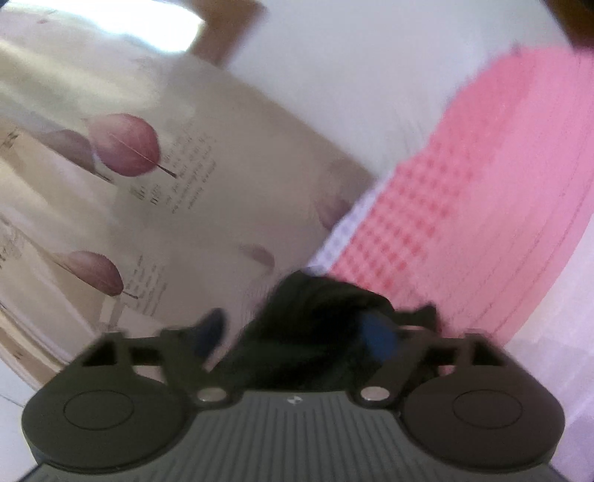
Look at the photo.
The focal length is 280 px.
depth check: the spot at (521, 133) vs the spot at (184, 459), which is farther
Answer: The spot at (521, 133) lies farther out.
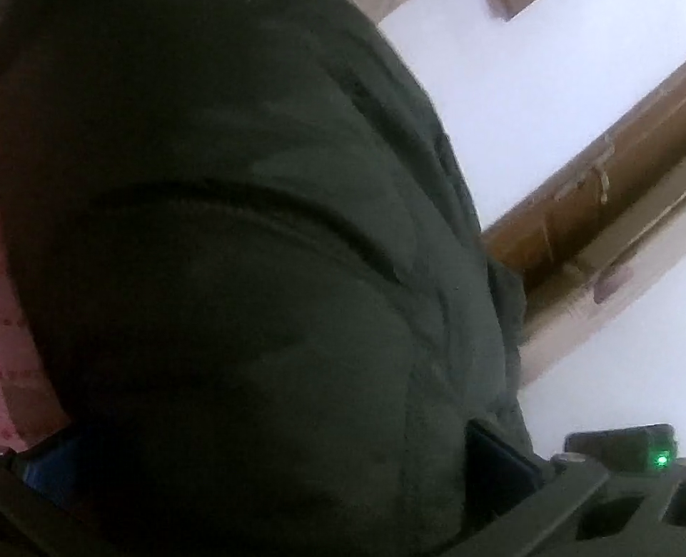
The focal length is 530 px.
depth check: the spot at (282, 271) vs the spot at (627, 2), which is farther
Answer: The spot at (627, 2) lies farther out.
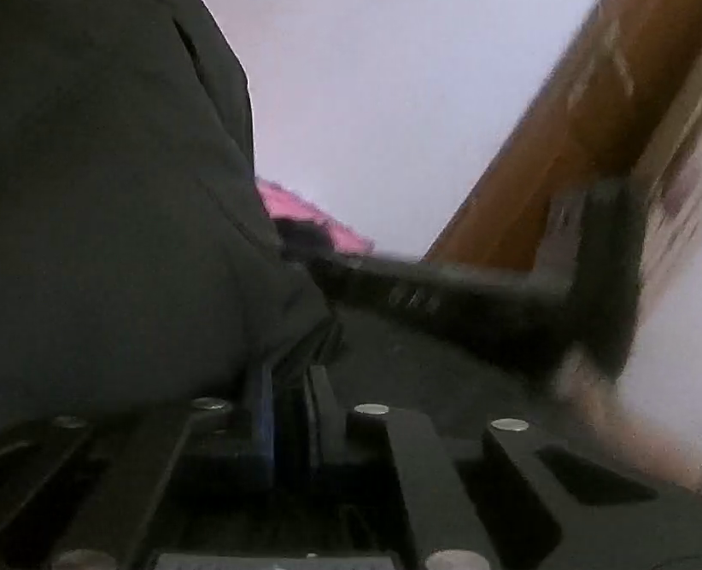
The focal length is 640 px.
depth check: the spot at (402, 130) vs the spot at (651, 61), which is farther
Answer: The spot at (651, 61) lies farther out.
